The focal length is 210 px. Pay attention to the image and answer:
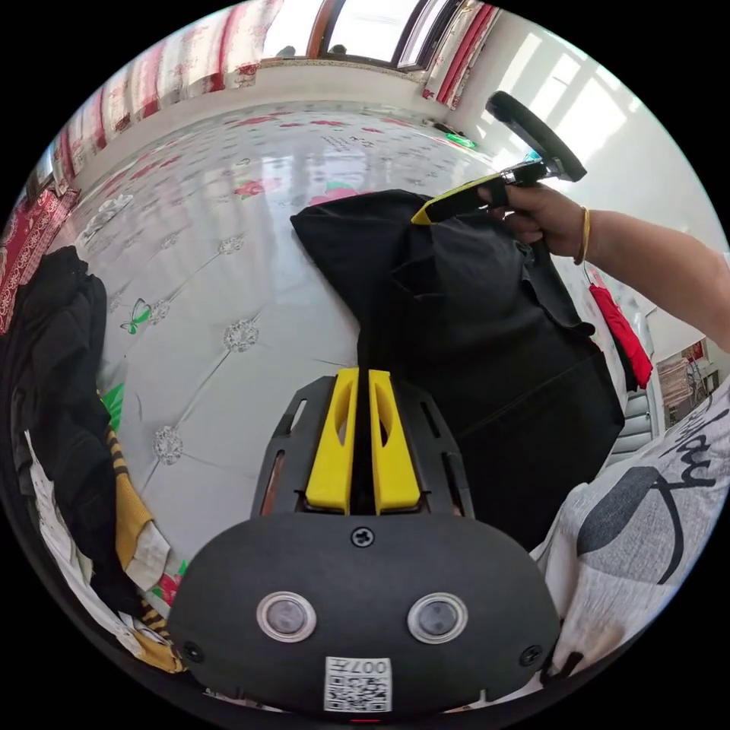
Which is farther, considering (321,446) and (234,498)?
(234,498)

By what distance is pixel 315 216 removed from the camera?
202 millimetres

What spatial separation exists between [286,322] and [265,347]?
0.091 feet

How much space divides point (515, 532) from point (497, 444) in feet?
0.33

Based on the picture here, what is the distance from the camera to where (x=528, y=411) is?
0.631 ft

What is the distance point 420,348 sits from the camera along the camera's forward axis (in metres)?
0.18

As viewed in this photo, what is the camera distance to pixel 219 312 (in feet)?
0.52

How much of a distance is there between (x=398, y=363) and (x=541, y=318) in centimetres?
24.9

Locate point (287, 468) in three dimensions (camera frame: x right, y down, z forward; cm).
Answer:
(-2.8, 3.4, 6.8)

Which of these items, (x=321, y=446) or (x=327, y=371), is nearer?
(x=321, y=446)

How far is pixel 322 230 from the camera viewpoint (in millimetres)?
200

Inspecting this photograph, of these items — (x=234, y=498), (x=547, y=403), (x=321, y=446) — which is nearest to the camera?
(x=321, y=446)

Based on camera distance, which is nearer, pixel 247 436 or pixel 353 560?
pixel 353 560

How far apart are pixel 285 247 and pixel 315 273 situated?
0.174ft

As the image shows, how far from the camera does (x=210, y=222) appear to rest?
0.19 m

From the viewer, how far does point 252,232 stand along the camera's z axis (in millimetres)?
198

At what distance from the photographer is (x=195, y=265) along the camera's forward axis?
170 millimetres

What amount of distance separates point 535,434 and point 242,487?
28.2 centimetres

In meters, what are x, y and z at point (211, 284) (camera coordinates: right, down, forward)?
(-0.152, -0.085, 0.167)

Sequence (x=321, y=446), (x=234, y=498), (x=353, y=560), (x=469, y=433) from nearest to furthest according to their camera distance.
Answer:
(x=353, y=560) → (x=321, y=446) → (x=234, y=498) → (x=469, y=433)

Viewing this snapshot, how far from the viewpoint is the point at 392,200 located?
23.7 cm

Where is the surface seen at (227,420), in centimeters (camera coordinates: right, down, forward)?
(-10.2, 3.7, 13.5)

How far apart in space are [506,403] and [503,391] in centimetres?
1.2
